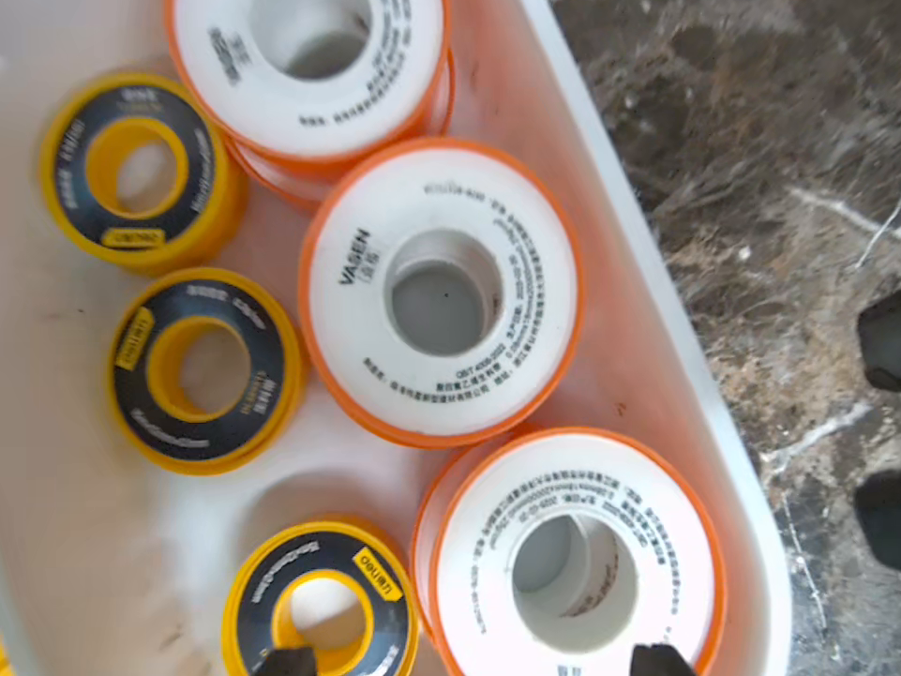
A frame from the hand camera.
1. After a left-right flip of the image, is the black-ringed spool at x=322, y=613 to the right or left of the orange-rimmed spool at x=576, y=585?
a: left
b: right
b
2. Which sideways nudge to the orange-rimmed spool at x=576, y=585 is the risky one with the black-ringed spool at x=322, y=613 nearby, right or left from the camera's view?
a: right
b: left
b
